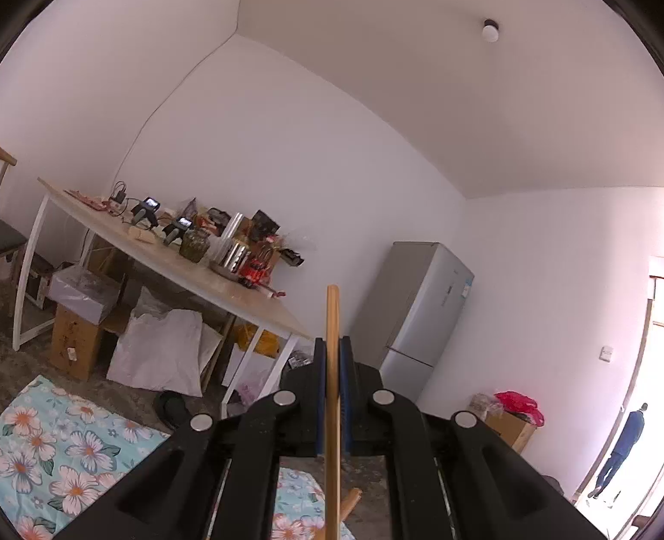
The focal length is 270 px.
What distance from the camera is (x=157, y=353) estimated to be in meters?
1.030

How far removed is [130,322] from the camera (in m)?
0.872

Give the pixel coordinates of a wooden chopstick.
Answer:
(333, 320)

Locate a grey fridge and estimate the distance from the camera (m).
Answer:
(421, 312), 1.883 m

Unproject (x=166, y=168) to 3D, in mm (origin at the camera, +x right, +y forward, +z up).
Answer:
(-1295, 1678, 819)

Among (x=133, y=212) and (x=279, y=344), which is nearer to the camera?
(x=133, y=212)

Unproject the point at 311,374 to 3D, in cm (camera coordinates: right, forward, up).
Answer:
(-0.7, 9.2, -3.9)

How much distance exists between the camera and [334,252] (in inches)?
88.12

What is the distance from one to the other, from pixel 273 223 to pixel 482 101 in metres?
1.941

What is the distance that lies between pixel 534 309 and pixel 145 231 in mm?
2356

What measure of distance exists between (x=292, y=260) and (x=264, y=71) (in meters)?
1.848

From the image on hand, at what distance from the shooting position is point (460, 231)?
2671 millimetres

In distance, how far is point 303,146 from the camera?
2.101 meters

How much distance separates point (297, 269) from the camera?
2.113 meters

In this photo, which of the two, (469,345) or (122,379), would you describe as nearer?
(122,379)

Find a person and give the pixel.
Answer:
[624,445]

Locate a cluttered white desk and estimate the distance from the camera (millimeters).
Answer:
[177,269], 699 millimeters

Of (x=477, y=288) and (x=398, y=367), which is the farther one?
(x=477, y=288)

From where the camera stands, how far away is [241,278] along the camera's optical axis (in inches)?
46.49

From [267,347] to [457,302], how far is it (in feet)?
5.091

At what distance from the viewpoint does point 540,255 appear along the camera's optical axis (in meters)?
1.703
